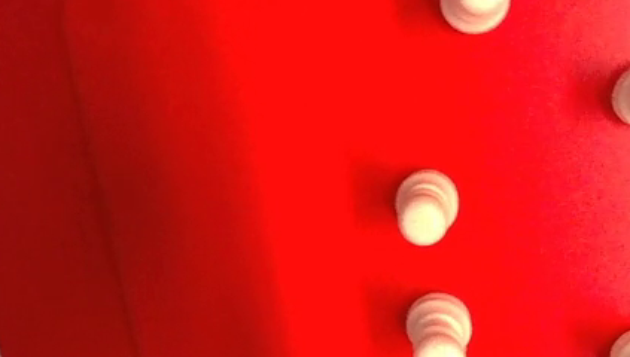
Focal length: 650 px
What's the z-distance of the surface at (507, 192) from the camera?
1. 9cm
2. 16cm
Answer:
2
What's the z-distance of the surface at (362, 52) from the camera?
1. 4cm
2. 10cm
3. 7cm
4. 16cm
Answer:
4
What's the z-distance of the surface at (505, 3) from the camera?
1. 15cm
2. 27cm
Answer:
1
